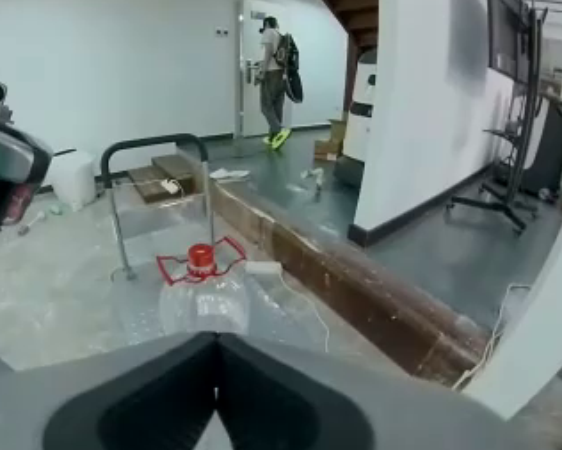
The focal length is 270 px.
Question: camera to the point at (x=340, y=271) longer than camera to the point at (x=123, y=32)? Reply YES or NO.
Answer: NO

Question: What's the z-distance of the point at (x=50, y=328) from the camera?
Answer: From the viewpoint of this photo, the point at (x=50, y=328) is 101cm away.

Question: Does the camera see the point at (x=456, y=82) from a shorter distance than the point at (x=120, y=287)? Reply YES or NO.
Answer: NO

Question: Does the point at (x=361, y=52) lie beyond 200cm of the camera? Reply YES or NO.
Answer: YES

